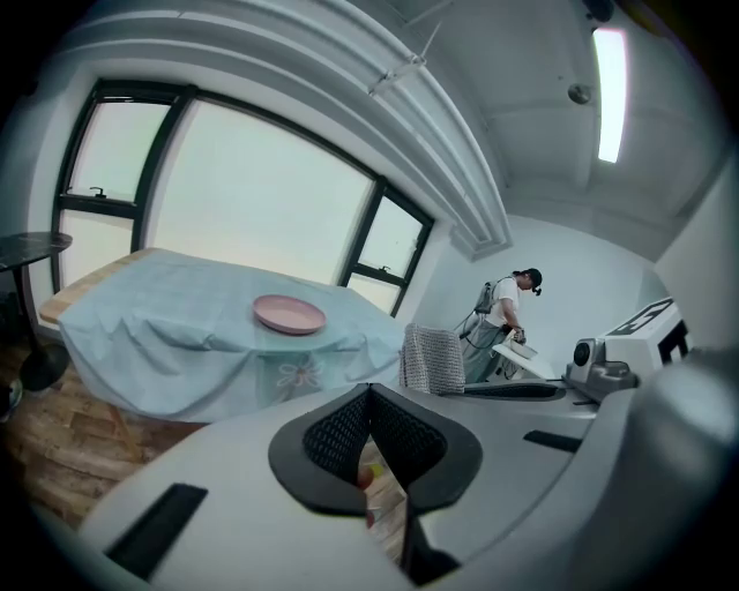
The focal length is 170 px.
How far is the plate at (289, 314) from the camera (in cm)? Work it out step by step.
True size ≈ 24.4 cm
Edge pixels: (253, 306), (324, 324)
Size in the image = √((324 − 253)² + (324 − 306)²) = 73 px
Depth = focal length × true size ÷ size in the image = 170 × 24.4 ÷ 73 = 56.8 cm
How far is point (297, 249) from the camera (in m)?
1.362
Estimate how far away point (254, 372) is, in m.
0.376
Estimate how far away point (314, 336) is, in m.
0.515
